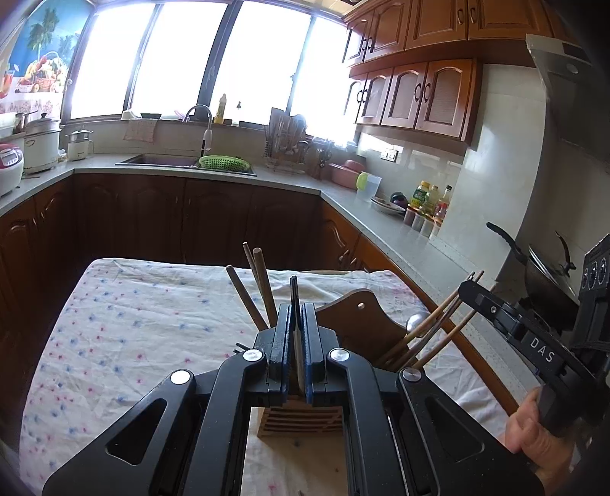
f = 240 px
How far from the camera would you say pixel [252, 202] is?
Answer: 1.190 metres
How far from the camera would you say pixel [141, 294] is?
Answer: 0.353 metres
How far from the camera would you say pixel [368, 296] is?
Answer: 0.200 metres
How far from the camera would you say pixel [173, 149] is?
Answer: 1.370 metres
